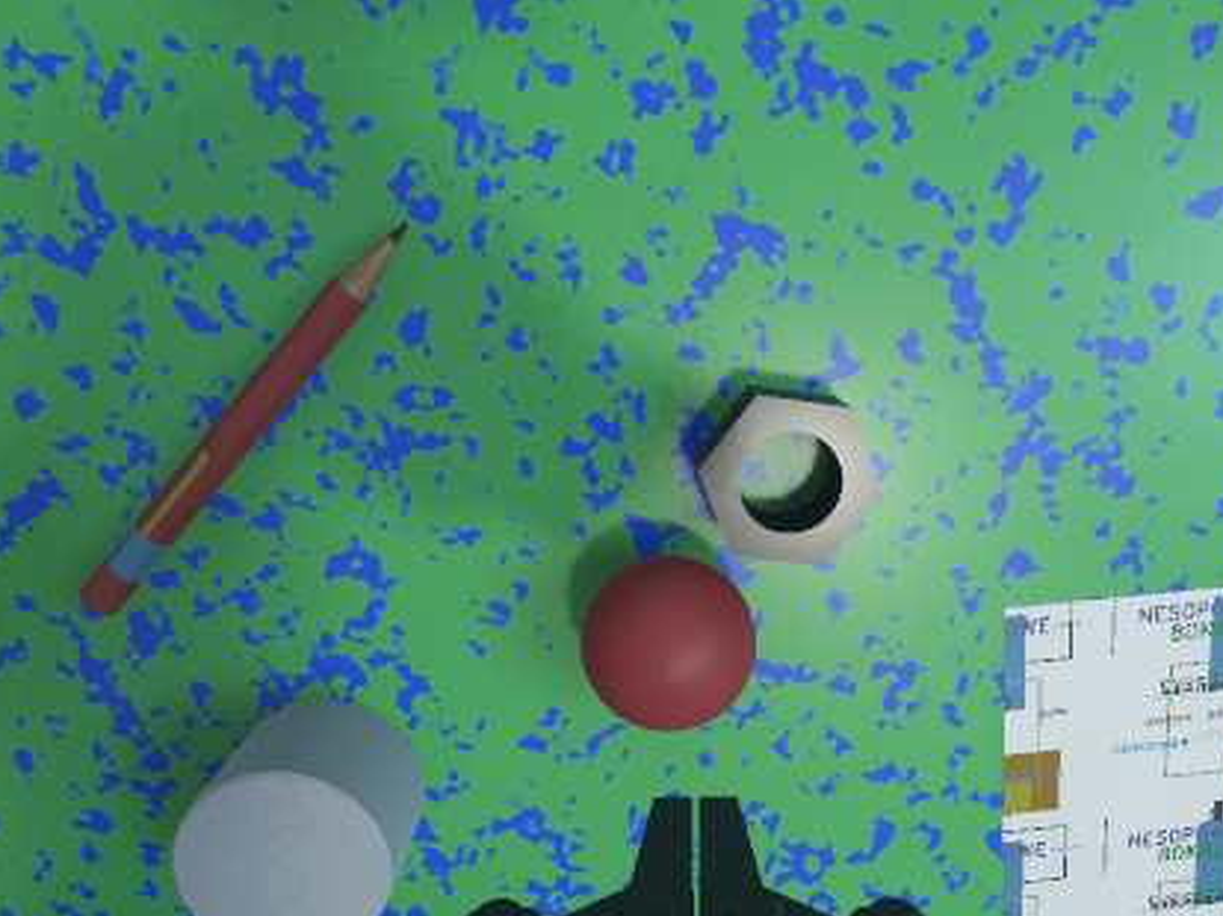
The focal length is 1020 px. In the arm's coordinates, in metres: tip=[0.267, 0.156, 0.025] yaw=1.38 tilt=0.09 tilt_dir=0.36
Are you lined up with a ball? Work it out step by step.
Ball: at (669, 642)
Where the gripper would land: (676, 643)
Gap right in the picture: about -0.001 m
Gap up in the picture: about 0.000 m
Picture right, in the arm's axes = (cos(yaw), sin(yaw)) = (cos(1.38), sin(1.38)) = (0.190, 0.982)
Picture up, in the arm's axes = (-sin(yaw), cos(yaw)) = (-0.982, 0.190)
Move = gap right * picture right + gap up * picture up = -0.001 * (0.190, 0.982) + 0.000 * (-0.982, 0.190) = (0.000, -0.001) m
Goal = tip + move = (0.267, 0.156) + (0.000, -0.001) = (0.267, 0.155) m
Distance to move = sqrt(0.000^2 + (-0.001)^2) = 0.001 m
Lined up (within 0.02 m)? 0.001 < 0.02, so yes
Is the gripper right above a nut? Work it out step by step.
Nut: at (802, 524)
Where the gripper would land: (676, 643)
Gap right in the picture: about 0.032 m
Gap up in the picture: about 0.019 m
Picture right, in the arm's axes = (cos(yaw), sin(yaw)) = (cos(1.38), sin(1.38)) = (0.190, 0.982)
Picture up, in the arm's axes = (-sin(yaw), cos(yaw)) = (-0.982, 0.190)
Move = gap right * picture right + gap up * picture up = 0.032 * (0.190, 0.982) + 0.019 * (-0.982, 0.190) = (-0.013, 0.035) m
Goal = tip + move = (0.267, 0.156) + (-0.013, 0.035) = (0.254, 0.191) m
Distance to move = sqrt((-0.013)^2 + 0.035^2) = 0.037 m
Lined up (within 0.02 m)? 0.037 >= 0.02, so no
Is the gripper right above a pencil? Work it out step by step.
Pencil: at (237, 429)
Where the gripper would land: (676, 643)
Gap right in the picture: about -0.102 m
Gap up in the picture: about 0.043 m
Picture right, in the arm's axes = (cos(yaw), sin(yaw)) = (cos(1.38), sin(1.38)) = (0.190, 0.982)
Picture up, in the arm's axes = (-sin(yaw), cos(yaw)) = (-0.982, 0.190)
Move = gap right * picture right + gap up * picture up = -0.102 * (0.190, 0.982) + 0.043 * (-0.982, 0.190) = (-0.062, -0.092) m
Goal = tip + move = (0.267, 0.156) + (-0.062, -0.092) = (0.205, 0.064) m
Distance to move = sqrt((-0.062)^2 + (-0.092)^2) = 0.111 m
Lined up (within 0.02 m)? 0.111 >= 0.02, so no
